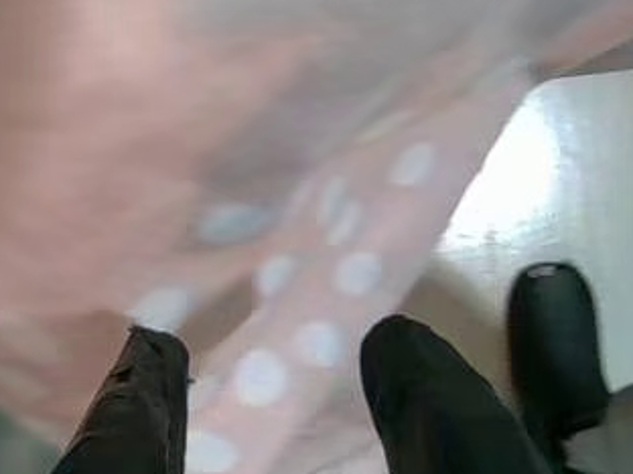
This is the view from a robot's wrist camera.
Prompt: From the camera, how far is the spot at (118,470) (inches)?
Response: About 2.9 inches

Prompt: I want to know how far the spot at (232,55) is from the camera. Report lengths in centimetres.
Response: About 9.7 centimetres

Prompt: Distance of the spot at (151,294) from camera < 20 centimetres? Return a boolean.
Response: True

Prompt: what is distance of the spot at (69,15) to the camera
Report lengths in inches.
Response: About 3.4 inches

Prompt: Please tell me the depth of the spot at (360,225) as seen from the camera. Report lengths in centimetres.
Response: About 21.4 centimetres

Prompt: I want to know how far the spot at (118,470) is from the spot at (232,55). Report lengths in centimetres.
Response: About 5.0 centimetres

